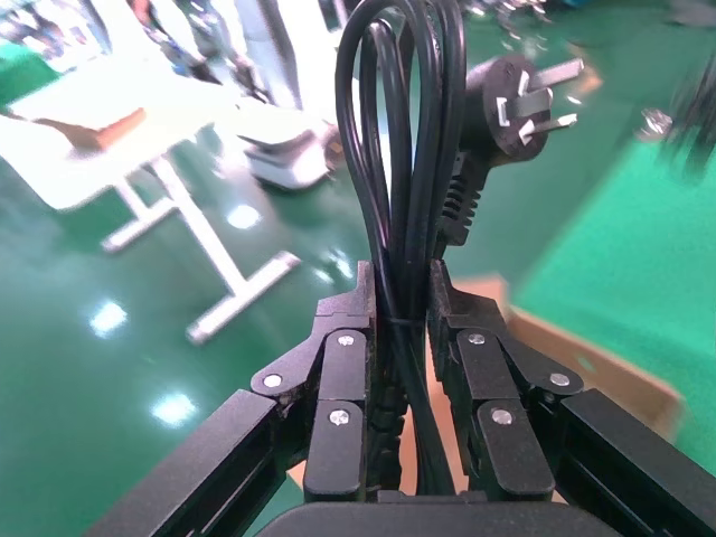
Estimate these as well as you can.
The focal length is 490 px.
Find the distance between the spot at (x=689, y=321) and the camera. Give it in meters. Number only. 0.489
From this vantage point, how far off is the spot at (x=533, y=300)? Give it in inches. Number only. 22.0
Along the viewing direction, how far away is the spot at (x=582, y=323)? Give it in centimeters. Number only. 52.2
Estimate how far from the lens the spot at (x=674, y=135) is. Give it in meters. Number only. 0.686
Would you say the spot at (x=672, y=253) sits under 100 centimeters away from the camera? Yes.
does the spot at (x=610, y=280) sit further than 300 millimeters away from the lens Yes.
